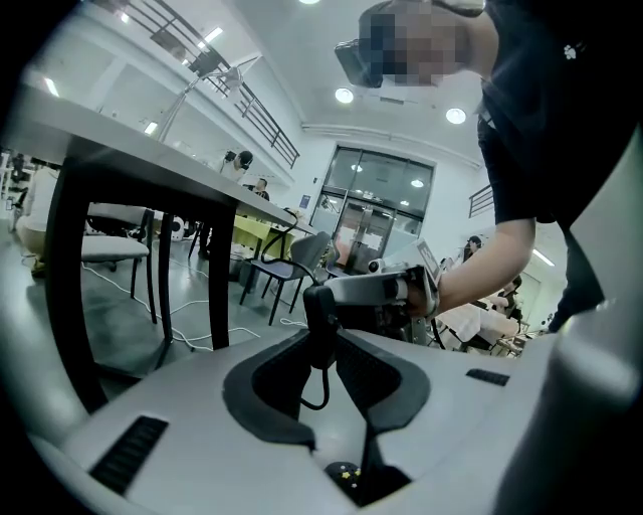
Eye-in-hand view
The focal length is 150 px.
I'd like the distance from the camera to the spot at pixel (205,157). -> Roughly 352 centimetres
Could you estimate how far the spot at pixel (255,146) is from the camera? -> Roughly 303 centimetres
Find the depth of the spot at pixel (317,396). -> Roughly 70 centimetres
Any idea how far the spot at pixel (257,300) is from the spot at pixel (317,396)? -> Roughly 102 centimetres
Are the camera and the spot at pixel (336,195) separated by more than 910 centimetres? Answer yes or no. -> No
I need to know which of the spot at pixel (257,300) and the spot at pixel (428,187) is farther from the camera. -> The spot at pixel (428,187)
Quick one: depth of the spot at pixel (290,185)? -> Roughly 498 centimetres
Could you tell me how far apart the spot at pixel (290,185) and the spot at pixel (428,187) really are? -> Roughly 466 centimetres
